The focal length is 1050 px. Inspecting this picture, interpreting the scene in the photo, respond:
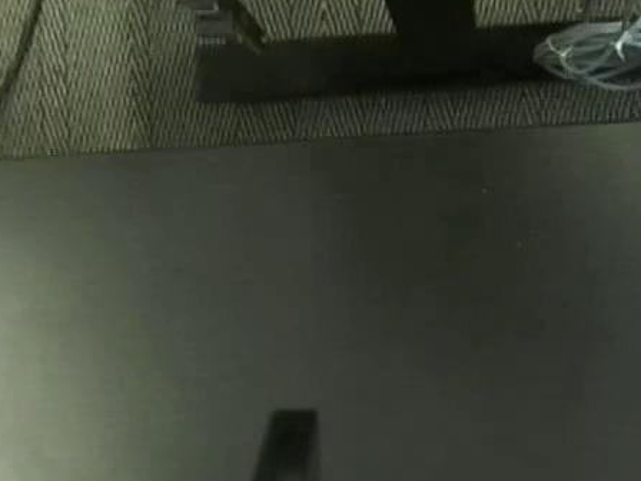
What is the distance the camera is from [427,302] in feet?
1.990

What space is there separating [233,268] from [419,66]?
2.360ft

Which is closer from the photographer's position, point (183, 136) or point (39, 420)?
point (39, 420)

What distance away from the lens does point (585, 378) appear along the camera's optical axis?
58.8cm

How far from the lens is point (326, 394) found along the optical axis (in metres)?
0.616

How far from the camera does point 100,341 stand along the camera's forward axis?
0.642 m

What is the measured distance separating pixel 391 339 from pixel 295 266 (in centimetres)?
7.1

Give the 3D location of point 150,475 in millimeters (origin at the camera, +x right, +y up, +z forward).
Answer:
(-101, -142, 635)

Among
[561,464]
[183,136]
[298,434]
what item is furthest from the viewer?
[183,136]

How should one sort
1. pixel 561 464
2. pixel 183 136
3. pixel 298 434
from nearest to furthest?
pixel 298 434, pixel 561 464, pixel 183 136

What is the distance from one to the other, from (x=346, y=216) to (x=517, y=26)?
0.715 metres

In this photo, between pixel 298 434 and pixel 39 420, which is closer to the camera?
pixel 298 434

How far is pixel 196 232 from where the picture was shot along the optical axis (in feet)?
2.075

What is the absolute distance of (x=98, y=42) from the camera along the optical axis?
1.431m

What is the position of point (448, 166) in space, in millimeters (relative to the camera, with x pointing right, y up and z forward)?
(74, 42, 606)

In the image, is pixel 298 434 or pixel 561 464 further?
pixel 561 464

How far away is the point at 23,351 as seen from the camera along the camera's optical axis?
2.137 feet

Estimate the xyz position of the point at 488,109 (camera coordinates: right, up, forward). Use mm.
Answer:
(208, 161, 1290)

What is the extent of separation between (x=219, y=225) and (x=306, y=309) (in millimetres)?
72

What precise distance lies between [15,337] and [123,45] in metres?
0.836

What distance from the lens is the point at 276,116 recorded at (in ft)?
4.455

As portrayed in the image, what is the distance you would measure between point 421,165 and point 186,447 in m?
0.218

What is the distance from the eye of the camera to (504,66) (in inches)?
49.55
